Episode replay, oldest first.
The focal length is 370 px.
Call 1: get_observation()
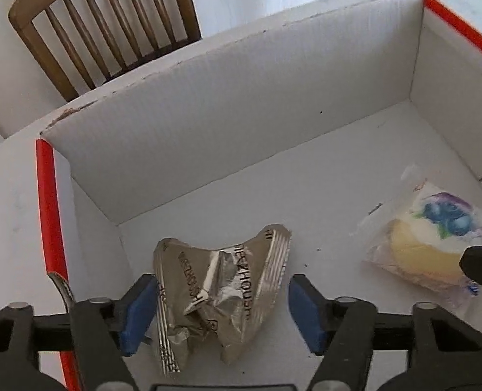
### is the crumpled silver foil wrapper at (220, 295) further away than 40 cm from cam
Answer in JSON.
{"estimate": false}

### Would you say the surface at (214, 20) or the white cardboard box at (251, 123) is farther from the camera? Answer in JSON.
{"estimate": "surface at (214, 20)"}

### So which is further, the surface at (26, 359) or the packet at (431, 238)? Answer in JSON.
{"estimate": "packet at (431, 238)"}

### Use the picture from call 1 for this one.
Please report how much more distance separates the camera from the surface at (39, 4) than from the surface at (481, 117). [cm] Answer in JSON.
{"estimate_cm": 45}

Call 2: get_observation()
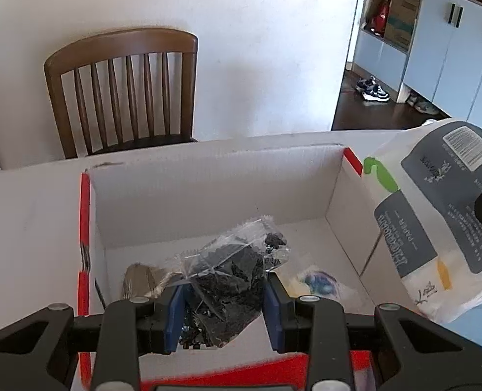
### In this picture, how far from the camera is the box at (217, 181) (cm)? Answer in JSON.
{"estimate_cm": 38}

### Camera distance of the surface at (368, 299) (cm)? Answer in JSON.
{"estimate_cm": 37}

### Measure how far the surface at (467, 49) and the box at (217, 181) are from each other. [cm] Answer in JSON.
{"estimate_cm": 226}

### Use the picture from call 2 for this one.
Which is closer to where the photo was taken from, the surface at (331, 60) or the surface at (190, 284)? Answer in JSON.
{"estimate": "surface at (190, 284)"}

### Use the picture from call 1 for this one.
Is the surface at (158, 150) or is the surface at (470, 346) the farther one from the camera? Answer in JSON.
{"estimate": "surface at (158, 150)"}

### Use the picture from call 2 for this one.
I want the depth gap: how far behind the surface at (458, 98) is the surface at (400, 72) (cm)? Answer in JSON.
{"estimate_cm": 45}

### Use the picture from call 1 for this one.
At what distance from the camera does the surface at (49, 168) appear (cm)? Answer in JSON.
{"estimate_cm": 18}

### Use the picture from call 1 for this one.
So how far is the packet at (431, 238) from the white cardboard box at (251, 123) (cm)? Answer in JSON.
{"estimate_cm": 14}

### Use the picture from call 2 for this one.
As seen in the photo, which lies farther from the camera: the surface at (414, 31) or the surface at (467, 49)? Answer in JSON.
{"estimate": "surface at (414, 31)"}

